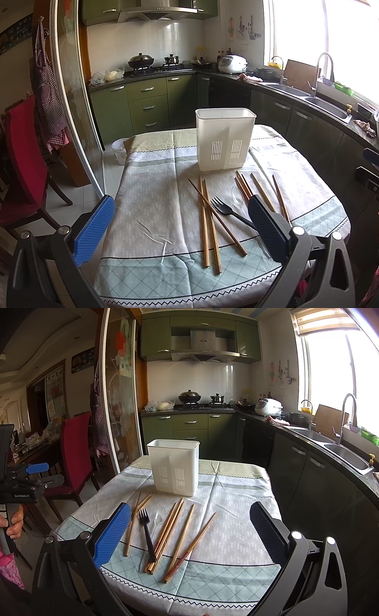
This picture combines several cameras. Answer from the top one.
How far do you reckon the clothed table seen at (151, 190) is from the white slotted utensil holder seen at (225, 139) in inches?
8.7 inches
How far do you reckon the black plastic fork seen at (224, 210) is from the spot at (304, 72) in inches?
60.3 inches
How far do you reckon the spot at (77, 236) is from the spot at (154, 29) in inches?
96.7 inches
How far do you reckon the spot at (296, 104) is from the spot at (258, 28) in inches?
47.7 inches
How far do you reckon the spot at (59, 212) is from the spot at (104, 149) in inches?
38.3 inches
